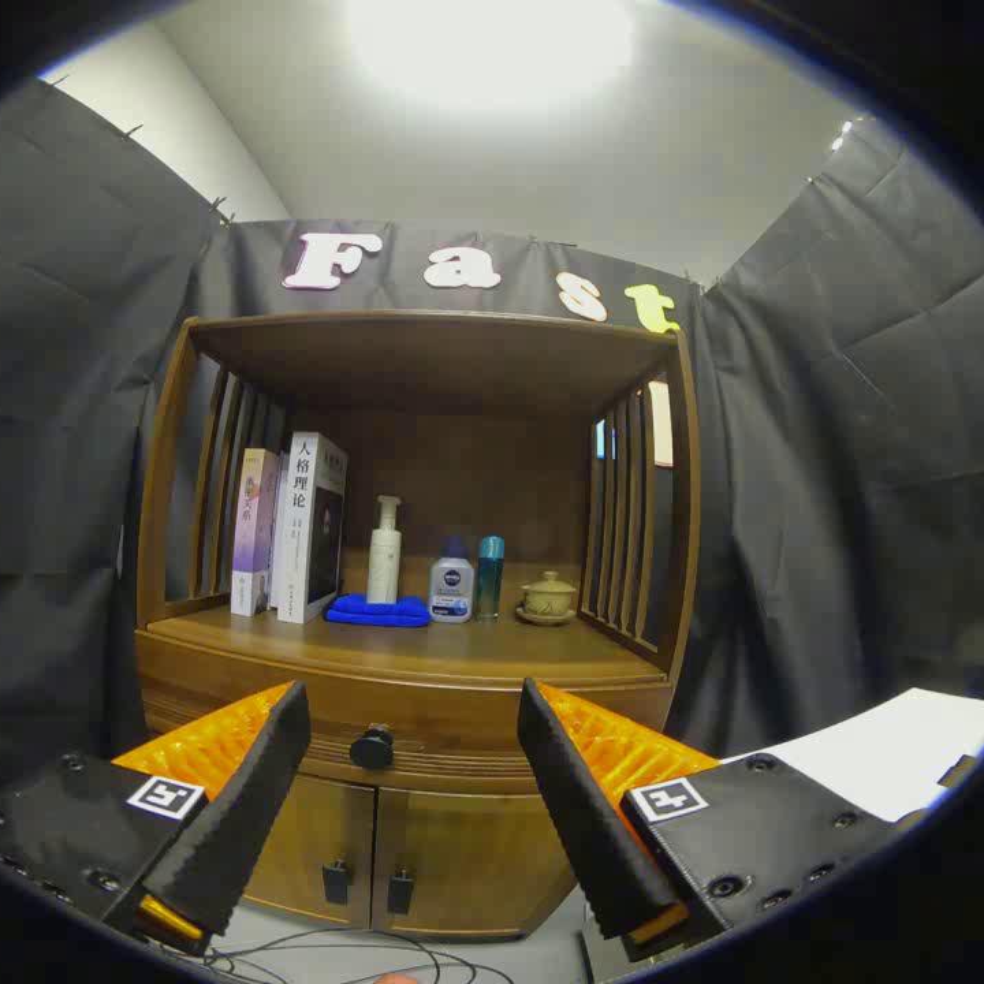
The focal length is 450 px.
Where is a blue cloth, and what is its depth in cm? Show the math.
Location: (353, 610)
Edges: (331, 607), (428, 612)
Apparent size = √((428 - 331)² + (612 - 607)²) = 97 px
Actual size ≈ 12.6 cm
Distance = focal length × actual size / apparent size = 450 × 12.6 / 97 = 58.5 cm
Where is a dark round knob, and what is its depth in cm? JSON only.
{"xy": [371, 749], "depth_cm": 30.7}
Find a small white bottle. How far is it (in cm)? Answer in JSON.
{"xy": [383, 541], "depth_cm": 62.9}
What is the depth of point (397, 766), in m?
0.340
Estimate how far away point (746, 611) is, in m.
0.940
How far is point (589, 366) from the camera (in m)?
0.495
